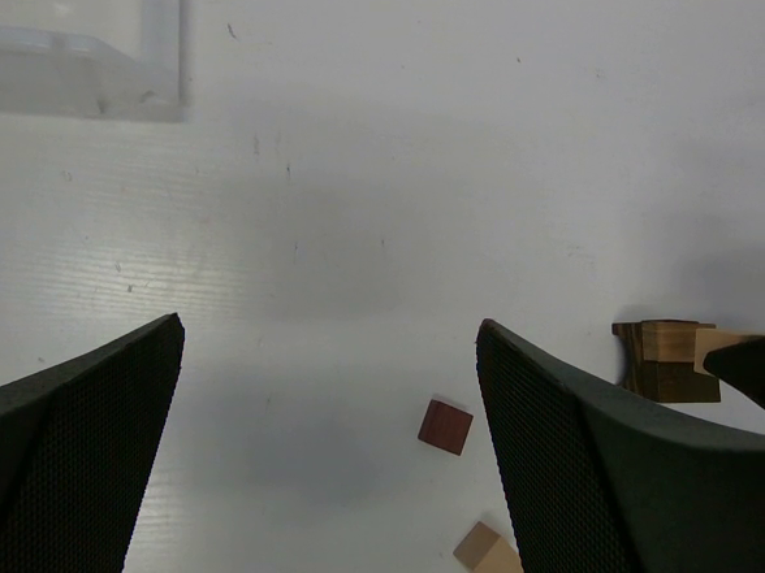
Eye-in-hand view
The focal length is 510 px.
**Which direction, right or left, is a sideways-moving arm going if it passes over the tan cube at [485, 548] before the tower?**
right

**Ignoring the half of the frame that the tower is in, which half remains to look at, left or right?**
left

**If this image loads line by line from the bottom up, which of the tan cube at [485, 548] or the tower appears on screen first?**
the tan cube

